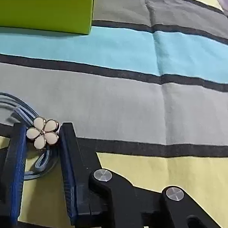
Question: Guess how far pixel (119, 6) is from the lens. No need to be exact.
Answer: 195 mm.

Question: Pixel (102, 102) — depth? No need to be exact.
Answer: 143 mm.

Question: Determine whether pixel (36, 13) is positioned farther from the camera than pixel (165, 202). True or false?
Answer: True.

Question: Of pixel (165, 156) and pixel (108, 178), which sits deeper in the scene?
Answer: Pixel (165, 156).

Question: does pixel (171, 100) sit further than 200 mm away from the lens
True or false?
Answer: False.

